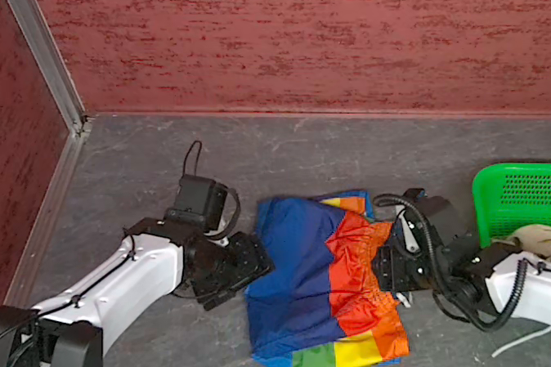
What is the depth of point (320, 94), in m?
1.233
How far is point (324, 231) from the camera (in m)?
1.004
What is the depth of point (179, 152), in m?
1.183
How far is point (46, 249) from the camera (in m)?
1.045
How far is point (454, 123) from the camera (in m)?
1.234
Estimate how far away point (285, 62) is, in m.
1.161
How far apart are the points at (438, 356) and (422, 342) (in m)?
0.033
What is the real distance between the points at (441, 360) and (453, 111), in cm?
56.7
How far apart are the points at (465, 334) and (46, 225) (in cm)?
78.7
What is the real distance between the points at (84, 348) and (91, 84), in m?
0.879
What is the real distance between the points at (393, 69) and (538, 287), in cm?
65.8
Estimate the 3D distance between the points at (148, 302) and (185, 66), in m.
0.681
